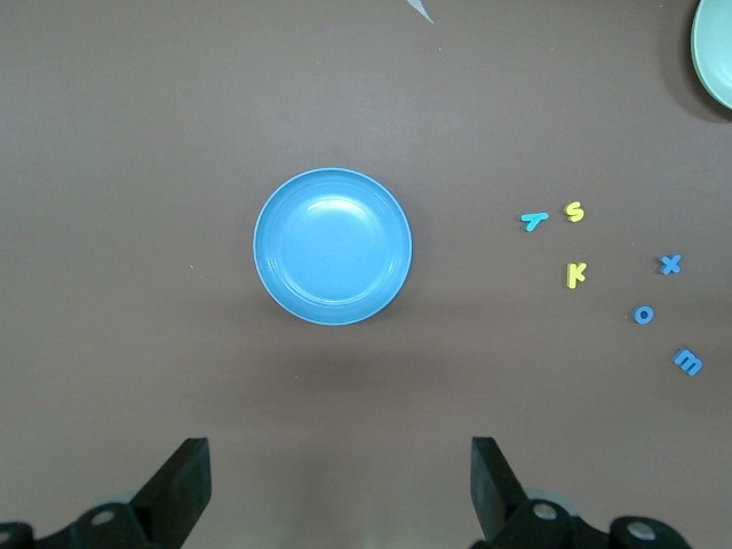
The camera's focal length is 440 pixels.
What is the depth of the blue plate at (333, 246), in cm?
54.8
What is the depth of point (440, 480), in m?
0.635
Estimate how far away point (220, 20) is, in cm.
52.8
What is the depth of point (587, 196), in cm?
56.9
